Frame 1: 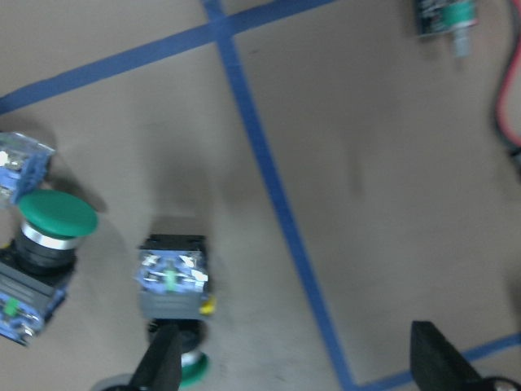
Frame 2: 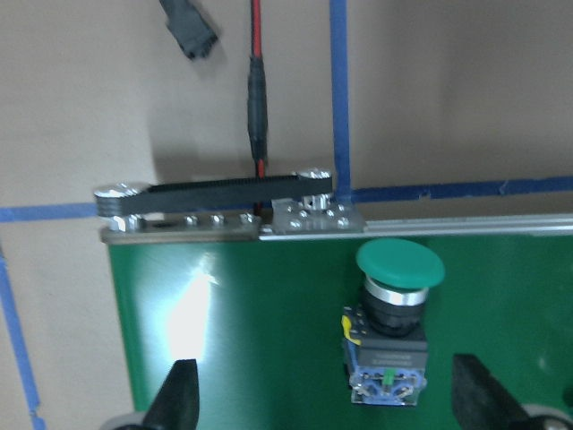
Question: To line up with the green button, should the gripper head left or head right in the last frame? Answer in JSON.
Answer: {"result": "right"}

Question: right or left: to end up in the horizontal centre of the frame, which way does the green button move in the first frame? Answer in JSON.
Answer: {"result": "right"}

